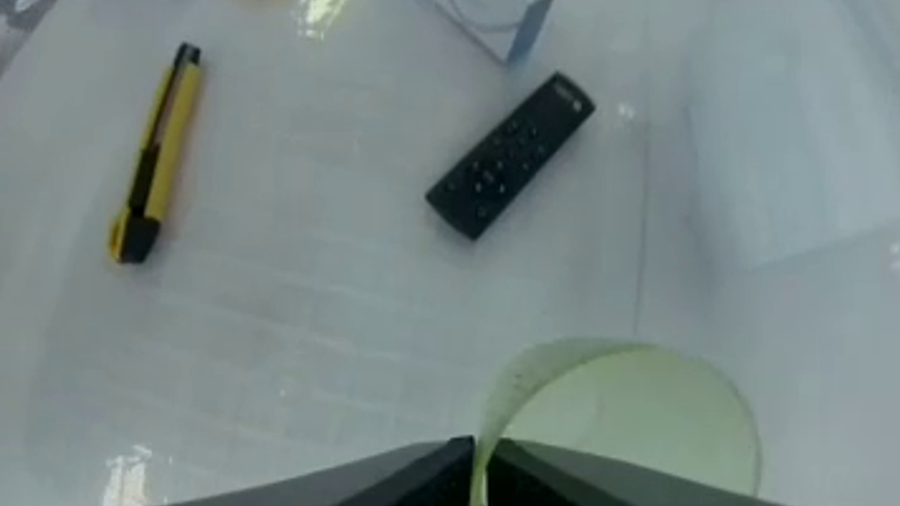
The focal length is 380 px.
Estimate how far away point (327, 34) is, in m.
0.278
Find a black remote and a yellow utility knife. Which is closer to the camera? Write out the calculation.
Black remote: at (514, 155), depth ≈ 26.5 cm
Yellow utility knife: at (160, 155), depth ≈ 22.0 cm
Compare the depths: 22.0 < 26.5
Closer: yellow utility knife
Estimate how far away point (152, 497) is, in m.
0.175
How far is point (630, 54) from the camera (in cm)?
32.4
